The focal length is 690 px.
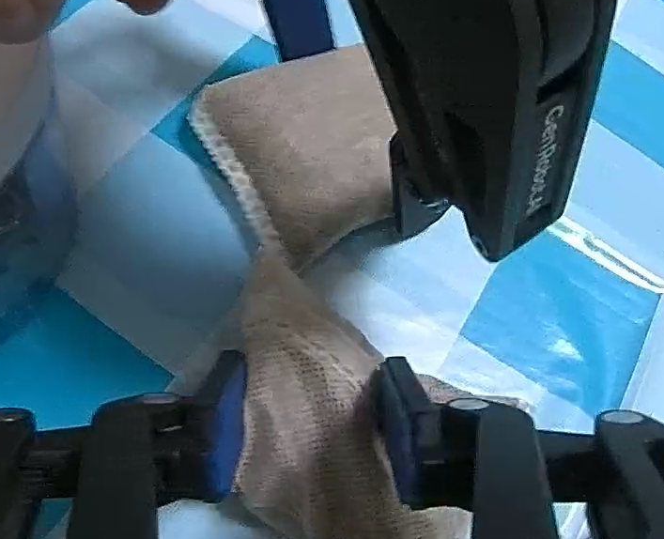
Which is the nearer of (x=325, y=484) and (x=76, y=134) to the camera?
(x=325, y=484)

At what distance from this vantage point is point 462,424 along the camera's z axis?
0.338 feet

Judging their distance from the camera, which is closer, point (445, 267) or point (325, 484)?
point (325, 484)

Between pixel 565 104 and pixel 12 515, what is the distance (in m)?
0.090

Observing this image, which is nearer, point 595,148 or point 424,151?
point 424,151

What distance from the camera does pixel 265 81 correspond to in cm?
20.8

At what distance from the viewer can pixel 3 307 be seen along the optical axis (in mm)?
161

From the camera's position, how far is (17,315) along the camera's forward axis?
16.9 cm

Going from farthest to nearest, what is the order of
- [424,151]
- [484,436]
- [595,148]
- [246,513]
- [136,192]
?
1. [595,148]
2. [136,192]
3. [246,513]
4. [424,151]
5. [484,436]

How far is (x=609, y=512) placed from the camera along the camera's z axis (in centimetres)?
8.1

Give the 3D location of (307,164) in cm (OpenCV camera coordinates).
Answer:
(-0.7, -3.0, 19.9)

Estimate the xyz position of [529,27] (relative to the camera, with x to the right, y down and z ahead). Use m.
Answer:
(0.024, -0.028, 0.078)

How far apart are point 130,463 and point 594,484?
0.061 meters

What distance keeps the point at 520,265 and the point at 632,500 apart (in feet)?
0.484

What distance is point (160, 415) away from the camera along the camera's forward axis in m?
0.100

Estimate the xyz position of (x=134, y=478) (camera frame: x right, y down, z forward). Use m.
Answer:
(-0.023, 0.025, 0.077)

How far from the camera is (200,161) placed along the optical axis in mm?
208

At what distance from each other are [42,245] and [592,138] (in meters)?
0.195

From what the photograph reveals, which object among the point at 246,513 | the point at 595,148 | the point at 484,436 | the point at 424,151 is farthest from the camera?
the point at 595,148

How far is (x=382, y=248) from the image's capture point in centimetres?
20.7

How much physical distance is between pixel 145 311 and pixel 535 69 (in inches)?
5.13

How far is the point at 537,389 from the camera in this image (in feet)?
0.644

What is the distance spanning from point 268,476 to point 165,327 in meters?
0.053
